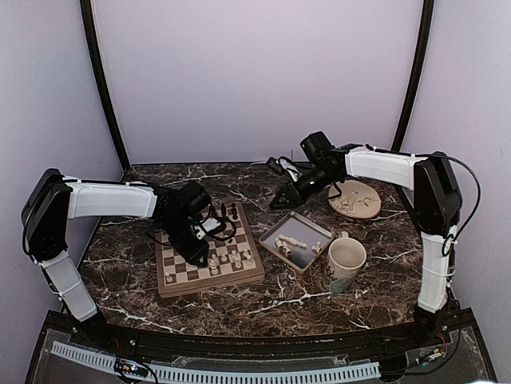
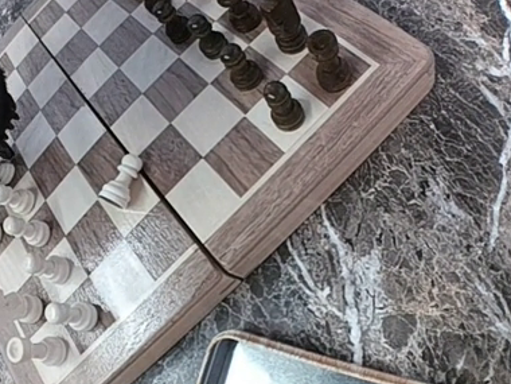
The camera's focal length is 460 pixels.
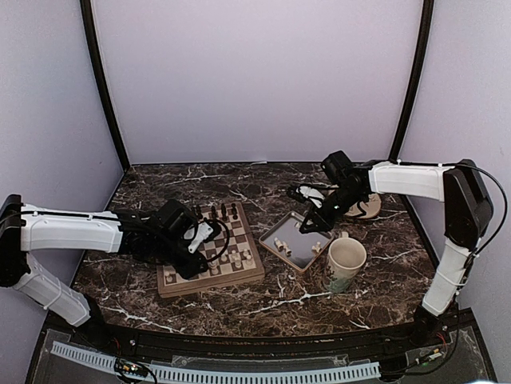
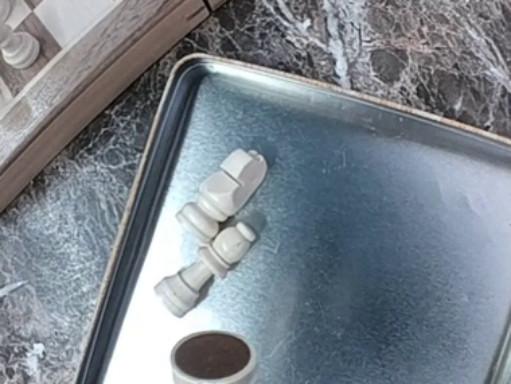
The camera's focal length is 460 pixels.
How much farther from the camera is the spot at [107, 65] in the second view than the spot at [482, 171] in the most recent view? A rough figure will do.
0.10 m
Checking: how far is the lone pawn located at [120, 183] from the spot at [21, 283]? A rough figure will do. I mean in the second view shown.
Around 0.09 m
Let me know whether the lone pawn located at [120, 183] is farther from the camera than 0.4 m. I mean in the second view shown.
Nope
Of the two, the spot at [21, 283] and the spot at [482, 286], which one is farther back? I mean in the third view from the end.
The spot at [21, 283]
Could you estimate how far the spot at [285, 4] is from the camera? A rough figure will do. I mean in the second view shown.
Around 0.20 m
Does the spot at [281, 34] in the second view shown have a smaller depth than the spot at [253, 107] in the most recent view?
Nope
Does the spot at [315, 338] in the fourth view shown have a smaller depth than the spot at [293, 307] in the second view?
Yep
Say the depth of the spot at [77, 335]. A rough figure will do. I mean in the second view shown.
Around 0.22 m
